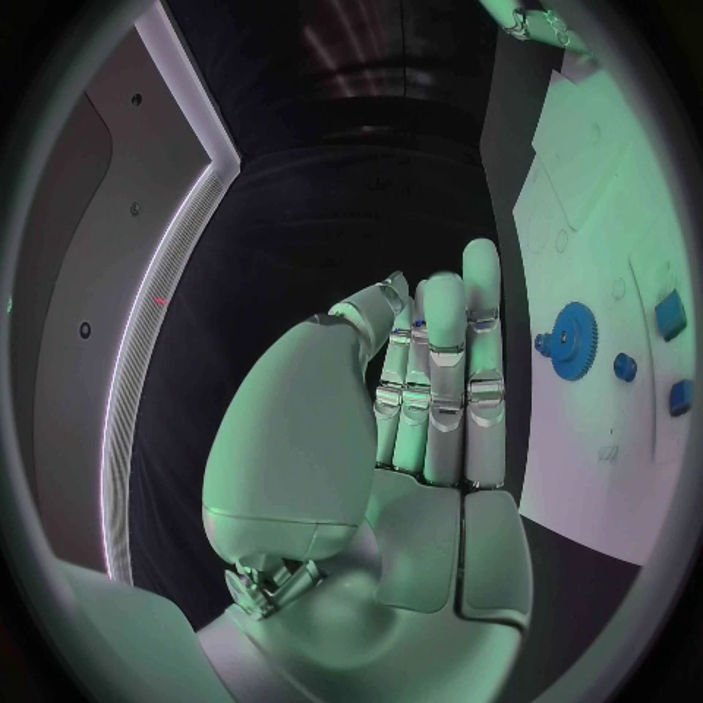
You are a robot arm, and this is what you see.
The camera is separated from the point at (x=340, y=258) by 68 cm.
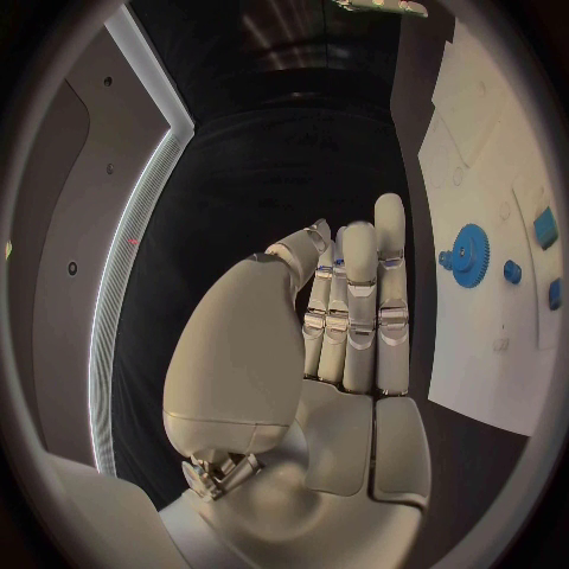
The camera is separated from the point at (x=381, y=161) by 57 cm.
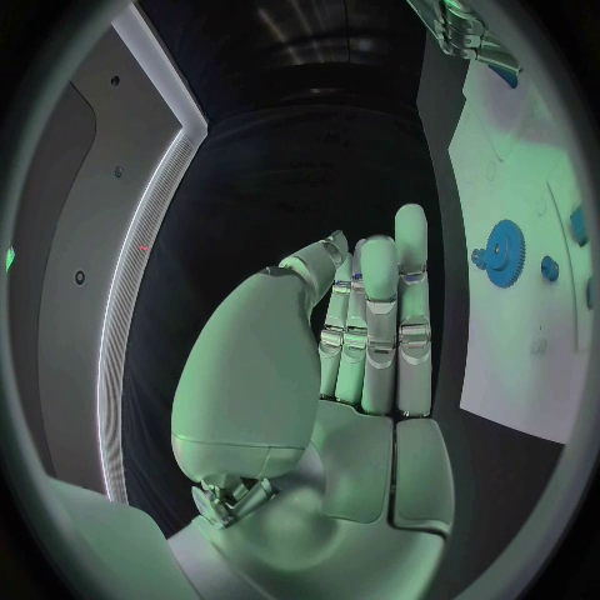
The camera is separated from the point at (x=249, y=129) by 90 cm.
